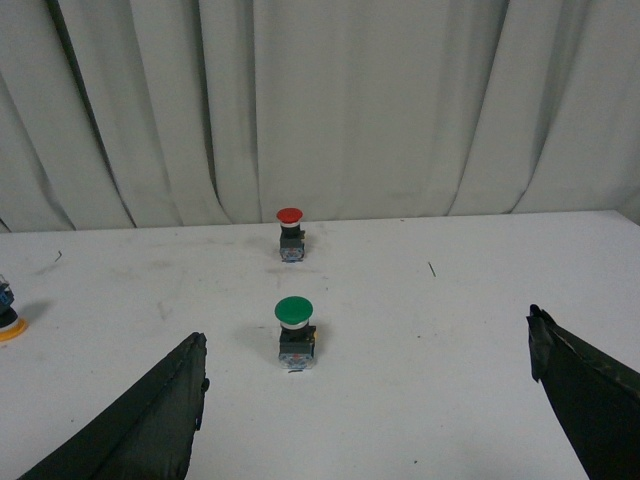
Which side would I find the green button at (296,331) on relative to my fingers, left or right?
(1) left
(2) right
1
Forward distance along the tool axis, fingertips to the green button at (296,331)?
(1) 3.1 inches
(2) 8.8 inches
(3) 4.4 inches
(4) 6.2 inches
2
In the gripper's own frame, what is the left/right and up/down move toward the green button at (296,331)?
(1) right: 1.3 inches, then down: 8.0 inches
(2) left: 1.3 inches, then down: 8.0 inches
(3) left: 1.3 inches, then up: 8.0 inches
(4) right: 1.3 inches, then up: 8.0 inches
2
